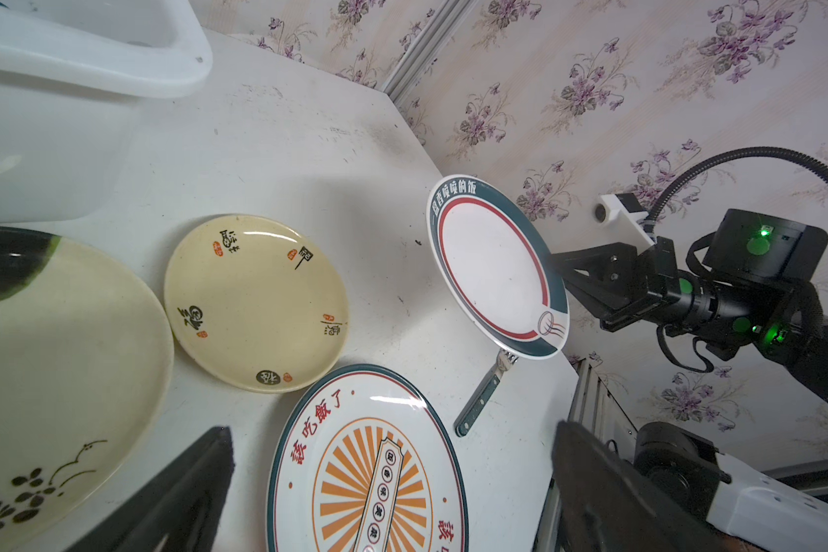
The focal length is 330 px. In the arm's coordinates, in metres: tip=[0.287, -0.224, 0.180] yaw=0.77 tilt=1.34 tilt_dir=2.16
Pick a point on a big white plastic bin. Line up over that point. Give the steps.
Big white plastic bin: at (46, 67)
Where the gripper would land: (212, 537)
Gap right in the picture ≈ -0.138 m
Gap up in the picture ≈ 0.098 m
Picture right, in the arm's axes = (cos(yaw), sin(yaw)) = (cos(0.77), sin(0.77)) = (0.718, 0.696)
Picture up, in the arm's axes = (-sin(yaw), cos(yaw)) = (-0.696, 0.718)
Move = gap right × picture right + gap up × picture up = -0.138 × (0.718, 0.696) + 0.098 × (-0.696, 0.718) = (-0.167, -0.026) m
Goal = tip + move = (0.287, -0.224) + (-0.167, -0.026) = (0.120, -0.250) m
Distance to move = √((-0.167)² + (-0.026)²) = 0.169 m
Lined up to begin with (within 0.02 m)? 0.169 ≥ 0.02, so no
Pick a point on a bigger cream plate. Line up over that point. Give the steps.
Bigger cream plate: at (53, 341)
Where the gripper would land: (212, 537)
Gap right in the picture ≈ -0.116 m
Gap up in the picture ≈ 0.072 m
Picture right, in the arm's axes = (cos(yaw), sin(yaw)) = (cos(0.77), sin(0.77)) = (0.718, 0.696)
Picture up, in the arm's axes = (-sin(yaw), cos(yaw)) = (-0.696, 0.718)
Move = gap right × picture right + gap up × picture up = -0.116 × (0.718, 0.696) + 0.072 × (-0.696, 0.718) = (-0.133, -0.029) m
Goal = tip + move = (0.287, -0.224) + (-0.133, -0.029) = (0.154, -0.253) m
Distance to move = √((-0.133)² + (-0.029)²) = 0.136 m
Lined up to begin with (within 0.02 m)? 0.136 ≥ 0.02, so no
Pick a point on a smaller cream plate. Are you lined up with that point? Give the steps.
Smaller cream plate: at (253, 288)
Where the gripper would land: (212, 537)
Gap right in the picture ≈ -0.026 m, ignoring height (the point only appears right of the landing spot because of the viewpoint)
Gap up in the picture ≈ 0.155 m
Picture right, in the arm's axes = (cos(yaw), sin(yaw)) = (cos(0.77), sin(0.77)) = (0.718, 0.696)
Picture up, in the arm's axes = (-sin(yaw), cos(yaw)) = (-0.696, 0.718)
Move = gap right × picture right + gap up × picture up = -0.026 × (0.718, 0.696) + 0.155 × (-0.696, 0.718) = (-0.127, 0.093) m
Goal = tip + move = (0.287, -0.224) + (-0.127, 0.093) = (0.160, -0.131) m
Distance to move = √((-0.127)² + 0.093²) = 0.157 m
Lined up (within 0.02 m)? 0.157 ≥ 0.02, so no
